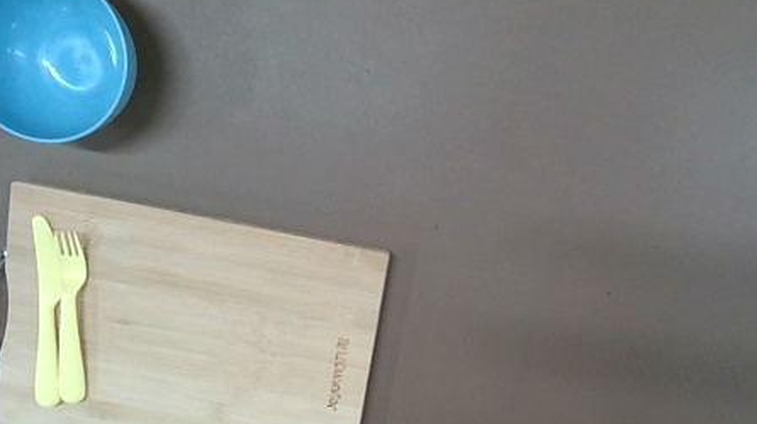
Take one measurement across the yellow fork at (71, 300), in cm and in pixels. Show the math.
Actual size ≈ 15.5 cm
Endpoints: (71, 233), (73, 402)
Apparent size = sqrt((73 - 71)^2 + (402 - 233)^2) = 169 px
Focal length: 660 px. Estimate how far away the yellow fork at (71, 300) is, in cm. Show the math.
Distance = focal length * actual size / apparent size = 660 * 15.5 / 169 = 60.5 cm
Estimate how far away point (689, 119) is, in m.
0.578
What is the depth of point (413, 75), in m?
0.567
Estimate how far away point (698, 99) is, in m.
0.575
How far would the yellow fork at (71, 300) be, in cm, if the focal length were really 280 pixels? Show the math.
Distance = focal length * actual size / apparent size = 280 * 15.5 / 169 = 25.7 cm
